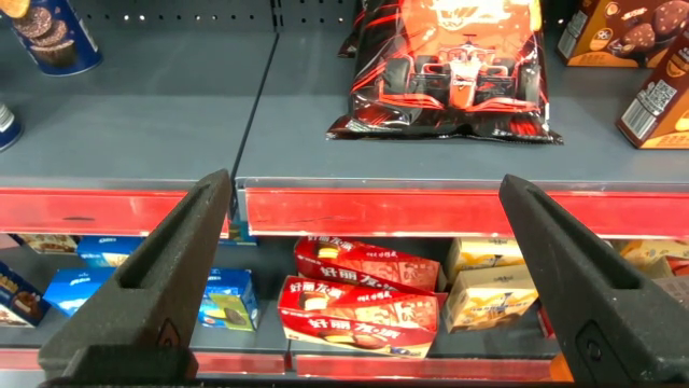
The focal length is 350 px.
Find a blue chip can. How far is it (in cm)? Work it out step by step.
Location: (51, 31)
Edge pixels: (31, 56), (81, 20)
Size in the image = √((81 - 31)² + (56 - 20)²) = 62 px
True size ≈ 6.5 cm
Depth = focal length × true size / size in the image = 350 × 6.5 / 62 = 36.7 cm
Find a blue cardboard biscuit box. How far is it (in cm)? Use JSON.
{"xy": [228, 310], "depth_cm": 55.7}
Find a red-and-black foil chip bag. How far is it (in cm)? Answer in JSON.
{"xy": [415, 77], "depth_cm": 31.4}
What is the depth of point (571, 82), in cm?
38.4
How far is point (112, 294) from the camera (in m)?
0.07
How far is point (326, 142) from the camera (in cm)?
31.8
